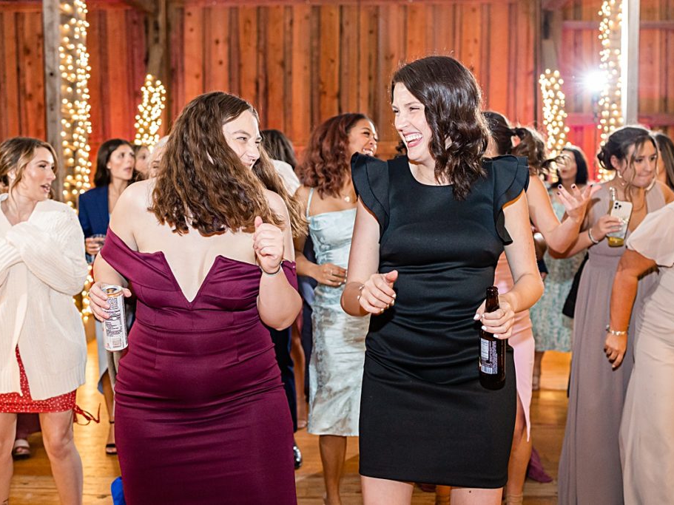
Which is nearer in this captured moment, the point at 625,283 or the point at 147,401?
the point at 147,401

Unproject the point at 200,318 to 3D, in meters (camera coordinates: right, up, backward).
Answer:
(-0.36, -0.17, -2.06)

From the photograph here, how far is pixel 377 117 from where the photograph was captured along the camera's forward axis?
9.31m

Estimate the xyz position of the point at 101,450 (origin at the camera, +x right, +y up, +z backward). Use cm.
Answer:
(-129, -109, -434)

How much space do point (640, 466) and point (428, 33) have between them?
7209mm

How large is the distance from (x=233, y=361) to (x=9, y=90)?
8.73 meters

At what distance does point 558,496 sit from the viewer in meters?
3.29

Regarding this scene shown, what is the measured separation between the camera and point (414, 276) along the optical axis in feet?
6.64

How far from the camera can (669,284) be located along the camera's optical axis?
9.03ft

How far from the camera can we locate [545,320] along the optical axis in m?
5.51

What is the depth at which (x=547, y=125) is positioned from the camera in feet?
23.4

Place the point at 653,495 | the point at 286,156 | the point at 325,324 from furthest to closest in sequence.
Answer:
the point at 286,156 > the point at 325,324 > the point at 653,495

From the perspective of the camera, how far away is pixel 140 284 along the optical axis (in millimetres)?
2064

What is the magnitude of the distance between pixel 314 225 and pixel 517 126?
3.33ft

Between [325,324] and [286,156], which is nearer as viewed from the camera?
[325,324]

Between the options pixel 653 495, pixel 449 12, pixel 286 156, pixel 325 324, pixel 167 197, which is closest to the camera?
pixel 167 197

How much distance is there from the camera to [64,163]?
17.7ft

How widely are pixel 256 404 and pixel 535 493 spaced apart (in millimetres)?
2033

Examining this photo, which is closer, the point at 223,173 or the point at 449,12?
the point at 223,173

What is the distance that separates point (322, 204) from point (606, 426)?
1.50 m

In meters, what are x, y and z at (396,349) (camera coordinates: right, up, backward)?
(0.15, -0.25, -2.05)

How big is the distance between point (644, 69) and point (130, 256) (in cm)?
945

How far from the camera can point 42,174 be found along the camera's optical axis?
10.4 ft
